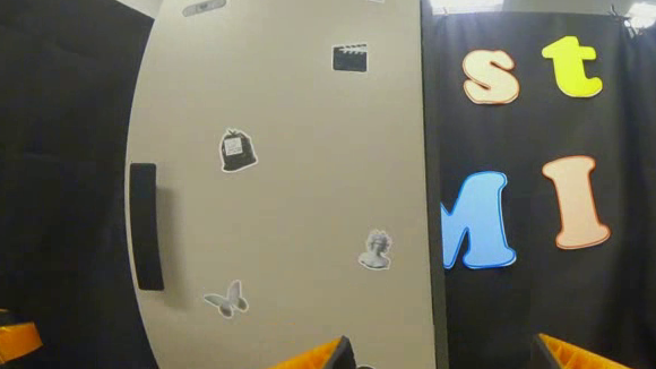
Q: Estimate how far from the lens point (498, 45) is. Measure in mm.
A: 1001mm.
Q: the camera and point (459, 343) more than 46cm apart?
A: Yes.
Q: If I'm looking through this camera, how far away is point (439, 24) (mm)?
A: 1096mm.
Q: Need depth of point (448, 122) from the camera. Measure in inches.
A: 38.5in.
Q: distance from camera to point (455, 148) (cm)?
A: 94.6cm.
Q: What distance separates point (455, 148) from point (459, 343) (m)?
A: 0.607m.
